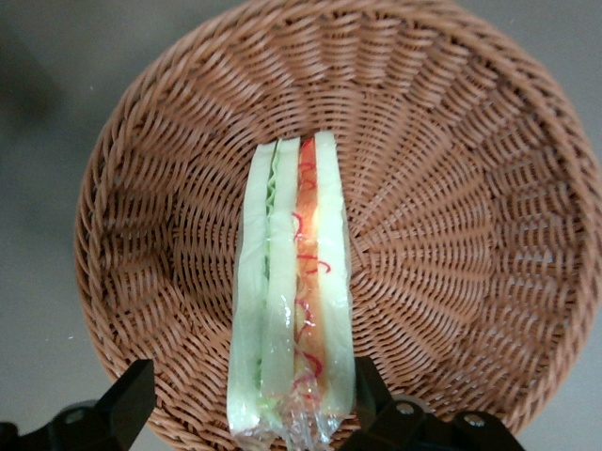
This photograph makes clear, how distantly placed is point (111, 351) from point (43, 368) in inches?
3.97

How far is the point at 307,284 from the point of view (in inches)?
6.19

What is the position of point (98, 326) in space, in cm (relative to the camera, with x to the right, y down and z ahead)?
(-11.5, 5.4, 20.3)

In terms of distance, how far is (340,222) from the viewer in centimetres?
17.5

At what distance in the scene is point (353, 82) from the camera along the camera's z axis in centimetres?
22.3

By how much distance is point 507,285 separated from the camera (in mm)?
237

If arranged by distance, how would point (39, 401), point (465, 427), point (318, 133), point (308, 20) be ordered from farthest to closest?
point (39, 401), point (318, 133), point (308, 20), point (465, 427)

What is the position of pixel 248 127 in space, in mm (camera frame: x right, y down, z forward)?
(-34, -64, 227)

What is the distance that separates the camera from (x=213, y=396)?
0.236m

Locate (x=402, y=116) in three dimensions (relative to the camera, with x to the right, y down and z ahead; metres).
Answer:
(0.061, -0.071, 0.226)

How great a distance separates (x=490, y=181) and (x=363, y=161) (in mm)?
83

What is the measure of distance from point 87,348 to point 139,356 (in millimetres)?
73

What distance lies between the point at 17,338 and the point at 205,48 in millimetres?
239

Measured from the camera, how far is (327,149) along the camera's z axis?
0.199 meters

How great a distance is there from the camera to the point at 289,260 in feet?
0.533

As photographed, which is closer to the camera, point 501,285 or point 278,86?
point 278,86

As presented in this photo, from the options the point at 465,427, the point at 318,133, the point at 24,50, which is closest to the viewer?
the point at 465,427

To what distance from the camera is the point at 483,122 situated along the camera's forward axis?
211mm

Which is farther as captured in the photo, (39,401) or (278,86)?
(39,401)

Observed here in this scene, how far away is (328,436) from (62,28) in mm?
279

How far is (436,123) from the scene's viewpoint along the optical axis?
0.227 m

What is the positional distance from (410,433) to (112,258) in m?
0.181
